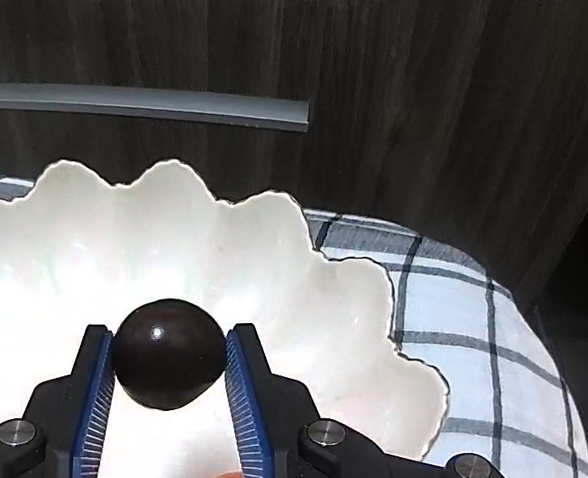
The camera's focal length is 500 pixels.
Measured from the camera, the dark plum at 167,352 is 0.109 m away.
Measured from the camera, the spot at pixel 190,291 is 0.267 m away.
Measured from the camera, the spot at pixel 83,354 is 0.099 m away.
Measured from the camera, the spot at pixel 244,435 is 0.092 m away.
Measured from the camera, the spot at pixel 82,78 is 0.523 m away.
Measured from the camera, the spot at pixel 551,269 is 0.678 m away.
